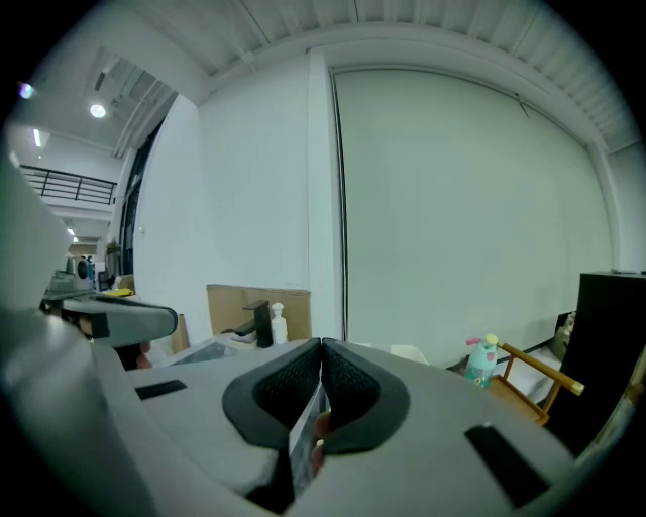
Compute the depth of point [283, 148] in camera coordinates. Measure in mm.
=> About 625 mm.
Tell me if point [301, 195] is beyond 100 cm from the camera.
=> No.
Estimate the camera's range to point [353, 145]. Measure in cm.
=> About 71.4 cm.
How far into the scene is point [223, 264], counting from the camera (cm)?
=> About 69.8 cm.
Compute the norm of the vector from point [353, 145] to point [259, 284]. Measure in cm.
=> About 86.9 cm.
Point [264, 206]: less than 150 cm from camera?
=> Yes.
